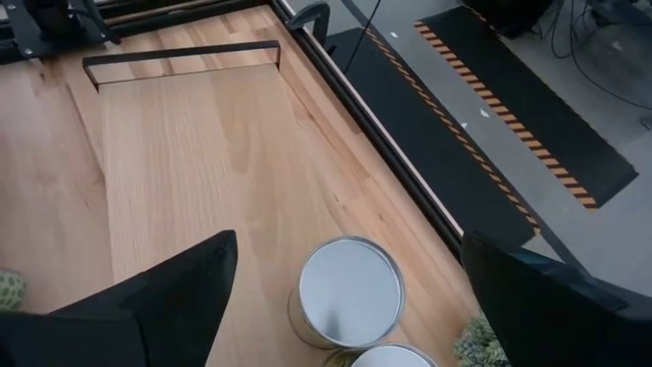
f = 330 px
Were this image turned on its side counterclockwise, would the small green plant located at column 479, row 351 be shown above or below the can located at column 347, row 296?
Above.
If the two objects switched spots, which would shift right in the camera's view, the can located at column 347, row 296 or the small green plant located at column 479, row 351?
The can.
If a photographer sorted just the can located at column 347, row 296 and the small green plant located at column 479, row 351 into near and far layers, would the small green plant located at column 479, row 351 go in the background or the foreground?
The background.
